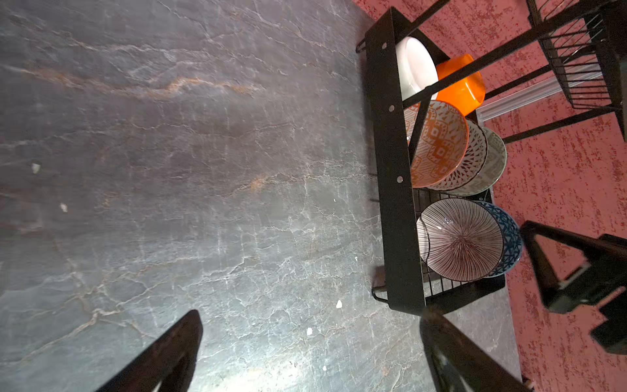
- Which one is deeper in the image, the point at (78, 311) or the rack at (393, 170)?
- The rack at (393, 170) is deeper.
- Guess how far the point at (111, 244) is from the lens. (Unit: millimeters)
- About 164 mm.
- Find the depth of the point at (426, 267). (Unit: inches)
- Close to 14.0 in.
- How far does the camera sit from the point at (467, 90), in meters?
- Close to 0.373 m.
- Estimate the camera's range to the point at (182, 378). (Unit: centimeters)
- About 8.2 cm from the camera.
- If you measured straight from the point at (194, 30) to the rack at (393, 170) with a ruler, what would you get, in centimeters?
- Around 27.0 cm.
